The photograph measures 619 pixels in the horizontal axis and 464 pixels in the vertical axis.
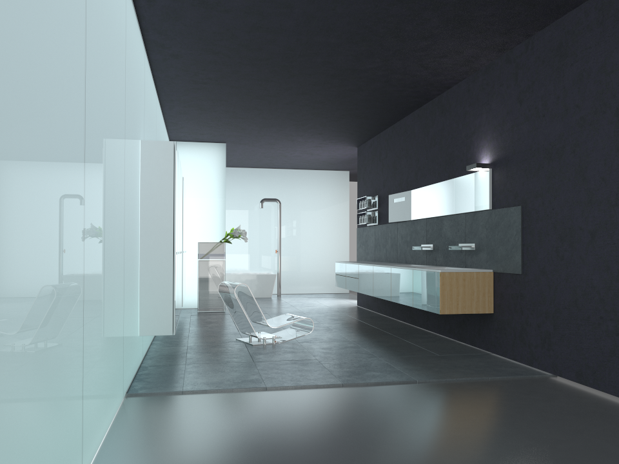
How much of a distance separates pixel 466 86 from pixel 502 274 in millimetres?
2812

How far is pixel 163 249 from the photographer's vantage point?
6512 millimetres

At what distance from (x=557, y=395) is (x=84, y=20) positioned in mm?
4949

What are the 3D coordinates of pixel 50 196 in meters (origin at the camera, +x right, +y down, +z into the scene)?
(-1.16, -0.16, 2.57)

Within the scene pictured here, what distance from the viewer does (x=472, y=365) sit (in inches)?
261

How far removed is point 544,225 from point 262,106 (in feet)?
17.5

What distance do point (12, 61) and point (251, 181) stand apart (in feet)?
49.4

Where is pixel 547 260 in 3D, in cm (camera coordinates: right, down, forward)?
(259, 31, 620)

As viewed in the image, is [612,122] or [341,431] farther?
[612,122]

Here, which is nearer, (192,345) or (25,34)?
(25,34)

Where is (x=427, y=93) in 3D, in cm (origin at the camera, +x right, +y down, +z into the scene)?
(185, -217, 898)

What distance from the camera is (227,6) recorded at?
5798 millimetres

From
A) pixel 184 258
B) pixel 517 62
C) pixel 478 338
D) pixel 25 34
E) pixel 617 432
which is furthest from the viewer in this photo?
pixel 184 258

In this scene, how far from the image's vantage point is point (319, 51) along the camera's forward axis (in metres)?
7.09

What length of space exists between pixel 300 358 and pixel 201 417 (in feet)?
8.27

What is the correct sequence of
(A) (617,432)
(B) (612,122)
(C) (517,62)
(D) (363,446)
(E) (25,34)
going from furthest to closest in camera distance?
(C) (517,62) → (B) (612,122) → (A) (617,432) → (D) (363,446) → (E) (25,34)

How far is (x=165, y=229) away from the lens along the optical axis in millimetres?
6520

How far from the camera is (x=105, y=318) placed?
4101 mm

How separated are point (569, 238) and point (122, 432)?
15.0ft

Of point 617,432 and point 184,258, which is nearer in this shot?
point 617,432

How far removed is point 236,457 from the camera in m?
3.69

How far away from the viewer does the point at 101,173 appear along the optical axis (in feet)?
12.9

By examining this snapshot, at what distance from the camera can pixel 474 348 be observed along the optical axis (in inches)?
305
